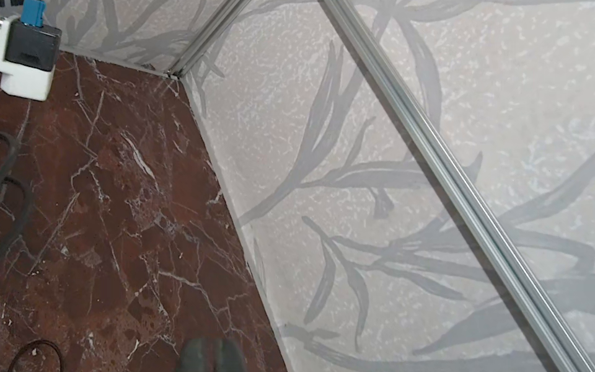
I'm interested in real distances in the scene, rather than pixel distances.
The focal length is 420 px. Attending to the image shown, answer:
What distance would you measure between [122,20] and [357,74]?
490 millimetres

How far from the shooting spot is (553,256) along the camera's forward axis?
62.1 centimetres

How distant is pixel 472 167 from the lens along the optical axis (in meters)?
0.664

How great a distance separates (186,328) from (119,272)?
132mm

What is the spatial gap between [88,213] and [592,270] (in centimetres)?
64.9

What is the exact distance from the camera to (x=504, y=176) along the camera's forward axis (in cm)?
64.6

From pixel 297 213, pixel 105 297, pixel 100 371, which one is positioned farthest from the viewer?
pixel 297 213

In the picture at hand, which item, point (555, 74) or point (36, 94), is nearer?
point (36, 94)

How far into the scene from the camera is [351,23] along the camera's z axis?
28.88 inches

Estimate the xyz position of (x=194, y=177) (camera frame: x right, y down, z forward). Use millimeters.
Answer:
(-208, -15, 819)

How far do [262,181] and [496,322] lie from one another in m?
0.423

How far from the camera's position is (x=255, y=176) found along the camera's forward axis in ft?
2.872

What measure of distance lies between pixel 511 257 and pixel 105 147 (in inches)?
23.73

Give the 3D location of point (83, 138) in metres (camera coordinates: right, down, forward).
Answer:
(-0.360, -0.071, 0.646)

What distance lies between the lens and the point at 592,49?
591mm

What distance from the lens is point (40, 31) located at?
0.238 m

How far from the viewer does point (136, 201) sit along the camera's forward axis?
67.8cm

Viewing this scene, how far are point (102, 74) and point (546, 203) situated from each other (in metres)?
0.730

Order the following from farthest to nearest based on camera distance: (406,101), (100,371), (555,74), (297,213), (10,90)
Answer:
(297,213), (406,101), (555,74), (100,371), (10,90)

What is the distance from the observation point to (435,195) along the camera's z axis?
691 mm

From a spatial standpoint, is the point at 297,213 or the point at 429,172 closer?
the point at 429,172

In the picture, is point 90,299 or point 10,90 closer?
point 10,90

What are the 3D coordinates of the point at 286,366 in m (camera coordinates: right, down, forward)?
(-0.030, 0.283, 0.783)
